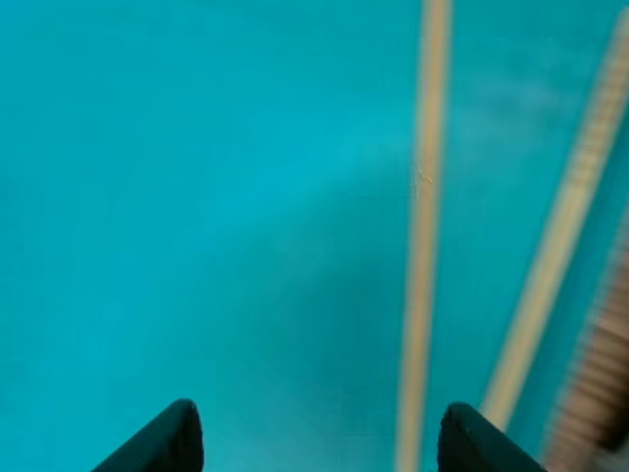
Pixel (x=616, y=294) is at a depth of 22cm.
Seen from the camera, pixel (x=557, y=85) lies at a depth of 22cm.
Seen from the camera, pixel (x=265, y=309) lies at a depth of 24cm.
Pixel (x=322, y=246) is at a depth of 23cm.
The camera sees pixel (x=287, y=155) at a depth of 23cm.
